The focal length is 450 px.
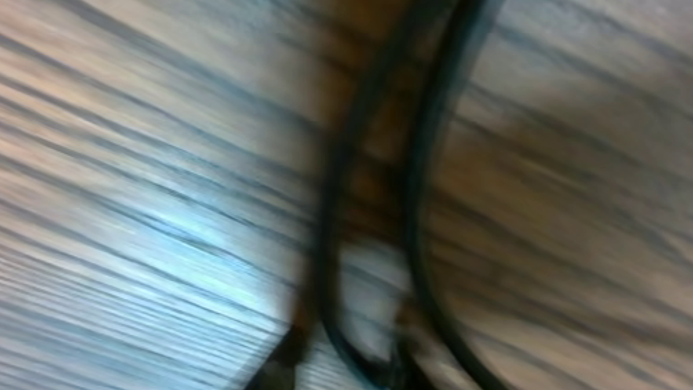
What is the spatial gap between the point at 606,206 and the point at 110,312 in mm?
100

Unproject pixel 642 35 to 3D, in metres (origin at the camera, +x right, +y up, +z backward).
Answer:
(0.043, 0.023, -0.065)

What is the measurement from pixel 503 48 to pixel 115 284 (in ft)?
0.277

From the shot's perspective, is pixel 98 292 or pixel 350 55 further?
pixel 98 292

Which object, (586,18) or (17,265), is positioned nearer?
(586,18)

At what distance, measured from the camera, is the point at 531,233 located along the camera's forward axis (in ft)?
0.268

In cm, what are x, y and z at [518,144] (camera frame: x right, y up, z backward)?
(2.8, 0.8, -7.4)

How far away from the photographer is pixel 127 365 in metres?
0.102

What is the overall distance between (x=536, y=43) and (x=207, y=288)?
7.4 centimetres

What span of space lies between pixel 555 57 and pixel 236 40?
48mm

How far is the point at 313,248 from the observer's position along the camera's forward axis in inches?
3.33

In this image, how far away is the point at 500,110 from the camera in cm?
7.1

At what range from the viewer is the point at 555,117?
71mm

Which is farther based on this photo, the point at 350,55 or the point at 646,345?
the point at 646,345

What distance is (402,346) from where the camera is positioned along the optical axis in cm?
8.8

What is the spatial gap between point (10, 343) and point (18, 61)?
0.067 m

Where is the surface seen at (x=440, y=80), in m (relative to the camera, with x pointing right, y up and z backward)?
(0.014, 0.018, -0.069)

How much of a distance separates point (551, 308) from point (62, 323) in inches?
4.06

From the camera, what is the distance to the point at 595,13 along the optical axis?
64mm

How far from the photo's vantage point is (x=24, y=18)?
2.62 inches

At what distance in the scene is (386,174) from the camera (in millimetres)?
77
